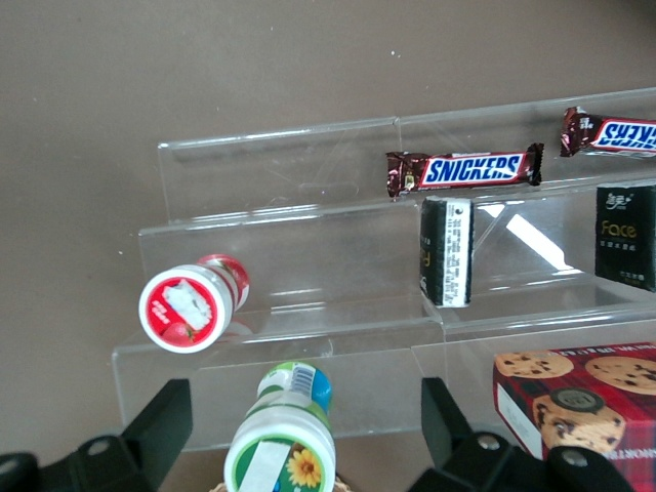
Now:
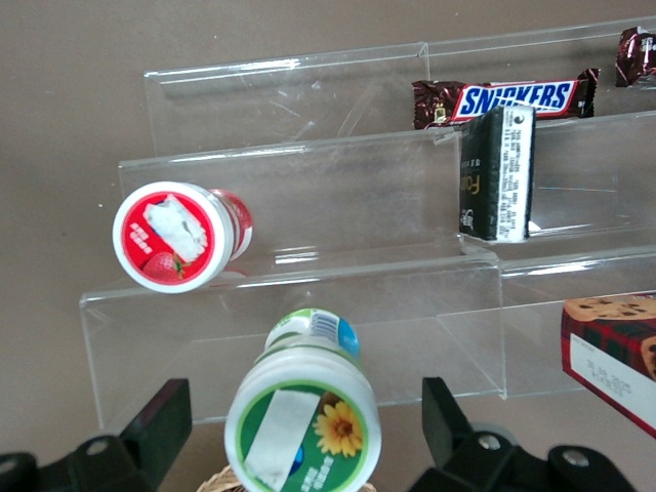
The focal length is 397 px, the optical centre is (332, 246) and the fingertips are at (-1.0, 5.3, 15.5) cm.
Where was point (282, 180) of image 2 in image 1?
[274, 244]
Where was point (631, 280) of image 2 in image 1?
[550, 338]
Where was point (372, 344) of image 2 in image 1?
[343, 388]
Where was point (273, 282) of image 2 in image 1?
[265, 339]
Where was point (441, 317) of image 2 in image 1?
[398, 367]
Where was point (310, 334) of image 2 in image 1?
[289, 389]
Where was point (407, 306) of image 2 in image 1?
[370, 359]
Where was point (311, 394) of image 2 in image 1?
[284, 444]
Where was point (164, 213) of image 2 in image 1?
[178, 294]
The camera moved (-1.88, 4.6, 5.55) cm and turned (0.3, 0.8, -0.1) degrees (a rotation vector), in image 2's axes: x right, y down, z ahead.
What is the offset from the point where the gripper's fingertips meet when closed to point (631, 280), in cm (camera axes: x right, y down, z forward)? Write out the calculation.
In image 1: (550, 338)
Lens distortion: small
With the camera's turn undone = (550, 338) rotated by (-0.3, -0.8, 0.1) degrees = (543, 340)
Shift in x = 543 - 631 = -88 px
Pixels from centre = 543 - 332 = 211 px
Depth = (focal length * move right - pixels from centre * move ahead) / shift = (397 * (-1.88) - 211 * 5.55) / (-88) = (-746.36 - 1171.05) / (-88) = -1917.41 / (-88) = 21.8 cm
Right of the camera ~ 16.7 cm
Down from the camera ~ 1.9 cm
From the fingertips = (right, down, depth) - fingertips = (16.7, 1.9, 21.8) - (-1.0, 5.3, 15.5) = (17.7, -3.4, 6.3) cm
Is that point where the fingertips would close? no
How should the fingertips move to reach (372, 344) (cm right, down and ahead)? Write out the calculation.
In image 1: (343, 388)
Lens distortion: small
With the camera's turn undone = (343, 388) rotated by (-0.3, -0.8, 0.1) degrees = (337, 390)
Shift in y = 390 - 344 = 46 px
Pixels from centre = 390 - 246 = 144 px
Depth = (focal length * move down - pixels from centre * move ahead) / shift = (397 * 4.6 - 144 * 5.55) / 46 = (1826.2 - 799.2) / 46 = 1027 / 46 = 22.3 cm
Right of the camera = (x - centre x) * depth / focal length = (372 - 332) * 22.3 / 397 = 2.2 cm
Down from the camera = (y - centre y) * depth / focal length = (344 - 246) * 22.3 / 397 = 5.5 cm
From the fingertips = (right, down, depth) - fingertips = (2.2, 5.5, 22.3) - (-1.0, 5.3, 15.5) = (3.2, 0.2, 6.8) cm
Is that point where the fingertips would close? no
